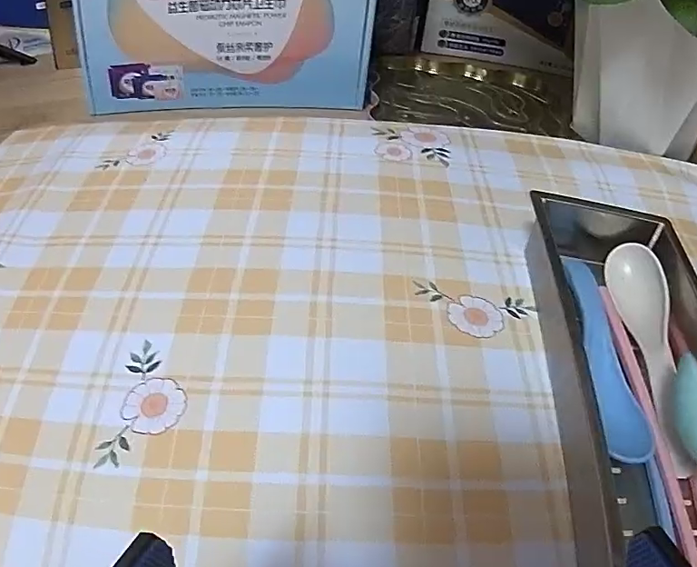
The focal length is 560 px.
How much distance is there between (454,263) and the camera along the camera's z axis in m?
0.32

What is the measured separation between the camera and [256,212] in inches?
13.54

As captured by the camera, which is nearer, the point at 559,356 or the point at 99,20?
the point at 559,356

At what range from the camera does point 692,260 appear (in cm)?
35.3

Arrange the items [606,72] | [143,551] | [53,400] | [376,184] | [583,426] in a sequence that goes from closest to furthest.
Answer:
[143,551] → [583,426] → [53,400] → [376,184] → [606,72]

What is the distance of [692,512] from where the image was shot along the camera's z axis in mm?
208

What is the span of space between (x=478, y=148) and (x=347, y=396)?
260mm

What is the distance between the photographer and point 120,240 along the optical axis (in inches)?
12.59

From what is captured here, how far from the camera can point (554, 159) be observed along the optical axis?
0.43m

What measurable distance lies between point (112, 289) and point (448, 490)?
20.4cm

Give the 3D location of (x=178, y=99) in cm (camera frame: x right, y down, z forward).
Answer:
(-16.3, -17.9, 50.0)

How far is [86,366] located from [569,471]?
231 mm

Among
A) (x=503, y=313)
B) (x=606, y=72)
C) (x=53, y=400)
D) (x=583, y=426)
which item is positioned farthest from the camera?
(x=606, y=72)

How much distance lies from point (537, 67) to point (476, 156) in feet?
1.06

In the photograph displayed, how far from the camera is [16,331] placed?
0.26 metres

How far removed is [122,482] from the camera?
208 mm

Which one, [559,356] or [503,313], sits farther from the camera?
[503,313]

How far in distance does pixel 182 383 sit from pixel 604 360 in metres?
0.20

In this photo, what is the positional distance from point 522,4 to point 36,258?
587 millimetres

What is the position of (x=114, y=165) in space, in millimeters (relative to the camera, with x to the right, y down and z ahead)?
(-172, -91, 382)

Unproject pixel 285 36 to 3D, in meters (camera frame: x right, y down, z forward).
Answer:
(-0.059, -0.221, 0.464)

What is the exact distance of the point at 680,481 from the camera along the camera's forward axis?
0.22 metres

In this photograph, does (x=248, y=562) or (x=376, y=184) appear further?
(x=376, y=184)
